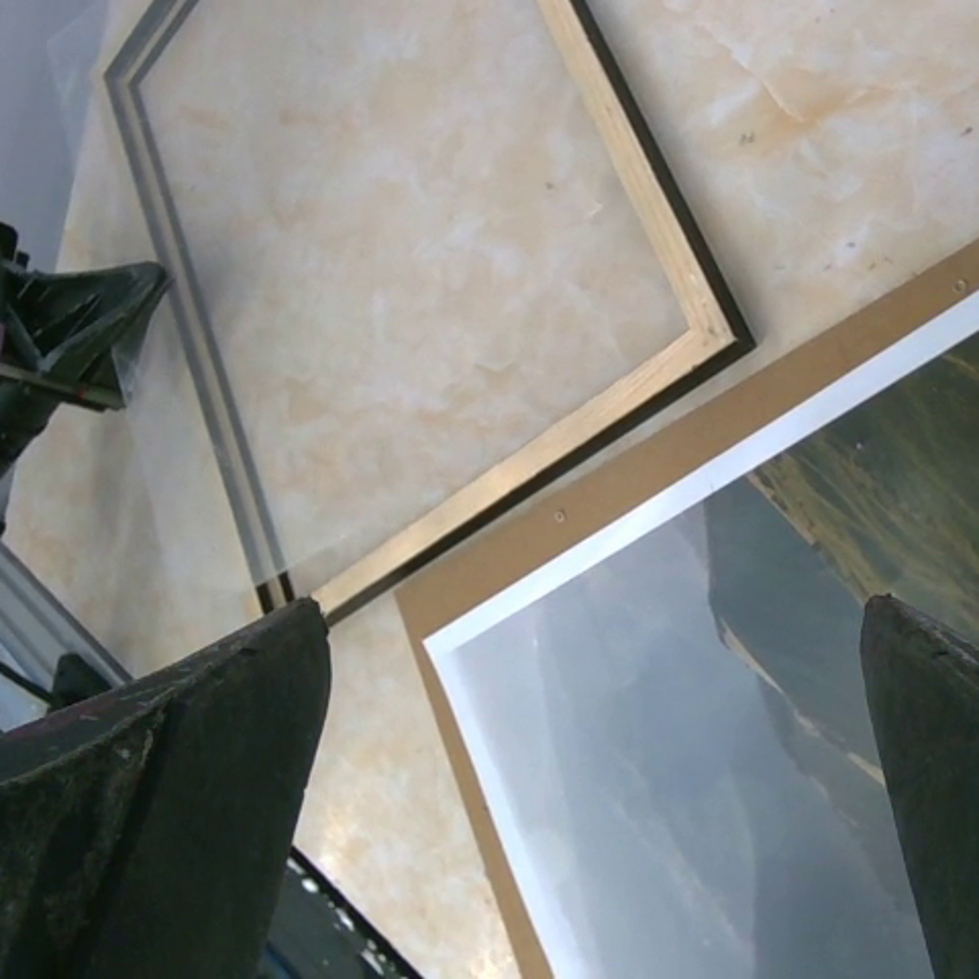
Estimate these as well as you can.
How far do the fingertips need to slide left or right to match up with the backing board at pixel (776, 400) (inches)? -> Centering the tool tip on the backing board at pixel (776, 400) calls for a sideways translation of 2.6 in to the right.
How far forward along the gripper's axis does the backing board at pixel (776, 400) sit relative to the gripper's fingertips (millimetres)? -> For the fingertips to be even with the backing board at pixel (776, 400), the arm must advance 172 mm.
